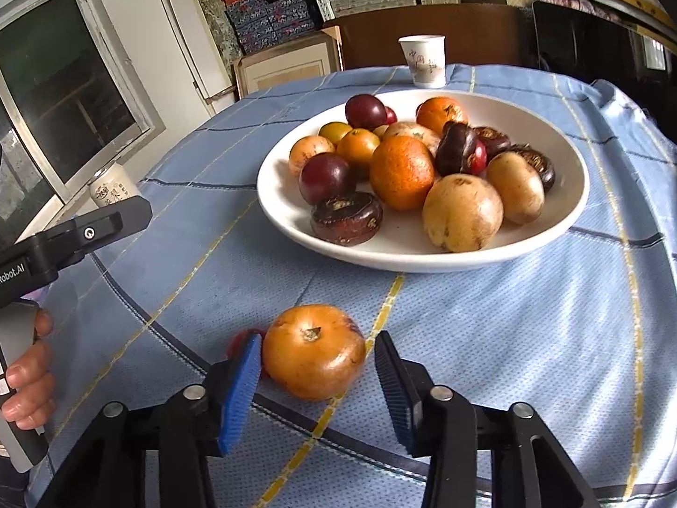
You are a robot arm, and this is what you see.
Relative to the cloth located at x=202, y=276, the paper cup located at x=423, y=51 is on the right in the image.
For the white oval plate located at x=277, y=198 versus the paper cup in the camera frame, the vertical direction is down.
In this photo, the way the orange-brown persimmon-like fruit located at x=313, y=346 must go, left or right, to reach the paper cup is right.
